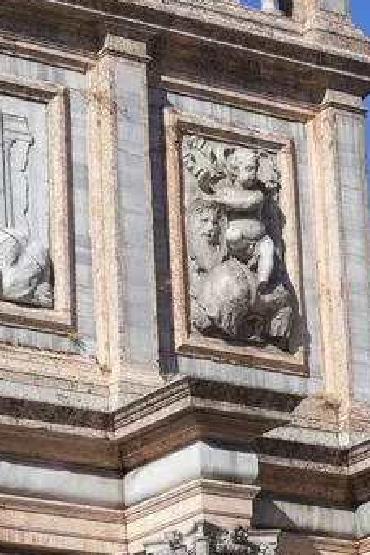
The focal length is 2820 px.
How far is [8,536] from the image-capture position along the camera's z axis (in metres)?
18.9

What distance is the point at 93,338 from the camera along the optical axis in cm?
2006

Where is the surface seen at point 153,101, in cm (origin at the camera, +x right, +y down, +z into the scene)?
(-24, -131, 2103)

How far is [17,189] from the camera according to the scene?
2013 centimetres

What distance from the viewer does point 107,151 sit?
20448 millimetres

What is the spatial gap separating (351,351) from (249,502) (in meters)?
2.56

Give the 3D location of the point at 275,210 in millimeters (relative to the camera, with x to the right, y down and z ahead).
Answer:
(683, -511, 21396)

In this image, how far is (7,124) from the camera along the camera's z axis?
20248mm

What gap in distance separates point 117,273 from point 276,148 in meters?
2.12

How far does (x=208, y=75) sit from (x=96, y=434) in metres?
3.37

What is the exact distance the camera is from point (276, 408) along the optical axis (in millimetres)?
18963

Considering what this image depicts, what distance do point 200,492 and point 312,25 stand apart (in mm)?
4895

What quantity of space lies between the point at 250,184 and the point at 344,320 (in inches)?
49.2

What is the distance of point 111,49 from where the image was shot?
20.7m

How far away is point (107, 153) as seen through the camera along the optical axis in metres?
20.4

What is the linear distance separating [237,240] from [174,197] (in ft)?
1.87

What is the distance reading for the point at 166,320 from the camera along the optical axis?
67.0 feet

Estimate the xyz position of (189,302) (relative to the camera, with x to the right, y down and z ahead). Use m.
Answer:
(0.03, 0.18, 20.57)
